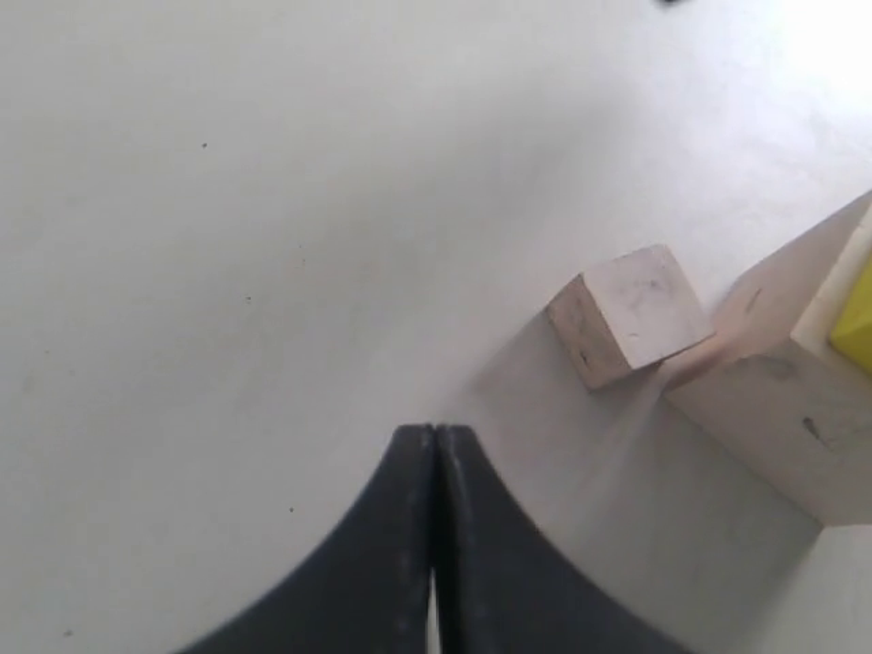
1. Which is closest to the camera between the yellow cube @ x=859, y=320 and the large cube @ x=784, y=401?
yellow cube
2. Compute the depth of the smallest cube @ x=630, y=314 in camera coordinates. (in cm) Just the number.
24.0
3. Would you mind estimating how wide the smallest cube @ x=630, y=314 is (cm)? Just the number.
5.2
